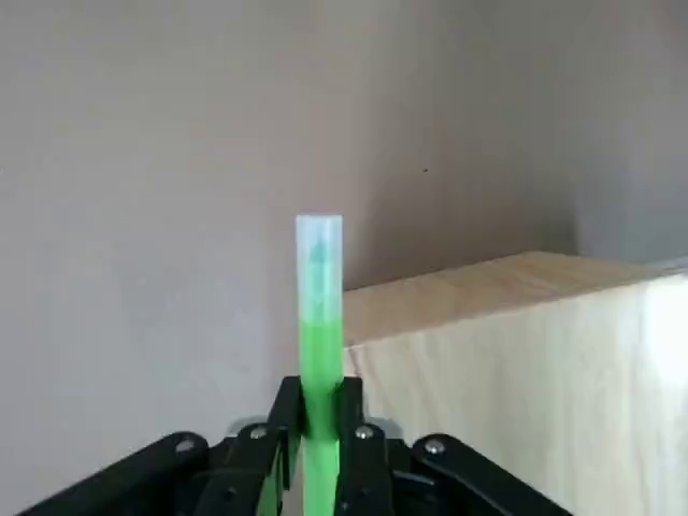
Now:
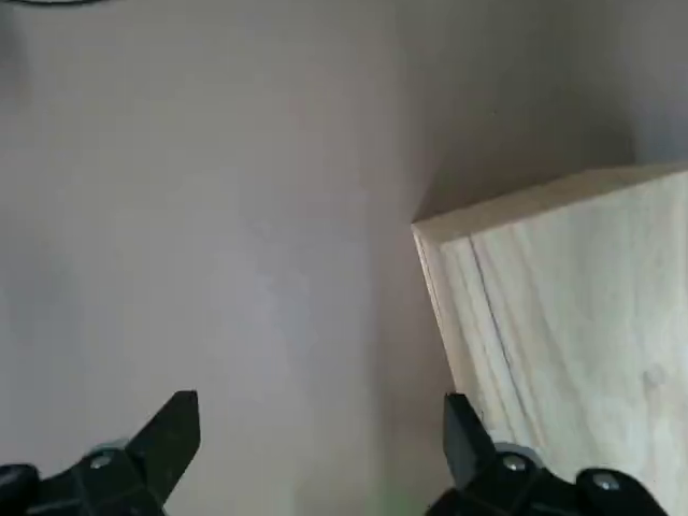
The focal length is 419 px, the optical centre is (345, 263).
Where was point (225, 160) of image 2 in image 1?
[95, 200]
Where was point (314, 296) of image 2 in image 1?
[193, 375]
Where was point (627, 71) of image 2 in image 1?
[573, 147]
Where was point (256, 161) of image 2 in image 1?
[134, 206]
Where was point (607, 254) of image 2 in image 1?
[530, 383]
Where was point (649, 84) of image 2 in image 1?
[596, 165]
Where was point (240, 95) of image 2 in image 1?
[121, 124]
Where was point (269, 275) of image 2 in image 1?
[139, 345]
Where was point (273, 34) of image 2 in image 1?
[168, 59]
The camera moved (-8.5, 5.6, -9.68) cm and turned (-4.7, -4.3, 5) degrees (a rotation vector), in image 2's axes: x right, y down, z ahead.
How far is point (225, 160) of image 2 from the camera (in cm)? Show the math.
Match in image 1: (95, 200)
Lens distortion: small
With the camera's turn undone = (95, 200) rotated by (4.7, 4.3, -5) degrees = (127, 188)
Parallax in x = 127 − 225 = -98 px
Pixels from centre = 127 − 345 = -218 px
Depth = (focal length × move right − pixels from centre × move ahead) / parallax = (419 × (-8.5) − (-218) × (-9.68)) / (-98) = (-3561.5 − 2110.24) / (-98) = -5671.74 / (-98) = 57.9 cm
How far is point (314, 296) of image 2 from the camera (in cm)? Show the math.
Match in image 1: (193, 375)
Lens distortion: small
With the camera's turn undone = (193, 375) rotated by (4.7, 4.3, -5) degrees = (239, 348)
Parallax in x = 239 − 314 = -75 px
Pixels from centre = 239 − 345 = -106 px
Depth = (focal length × move right − pixels from centre × move ahead) / parallax = (419 × (-8.5) − (-106) × (-9.68)) / (-75) = (-3561.5 − 1026.08) / (-75) = -4587.58 / (-75) = 61.2 cm
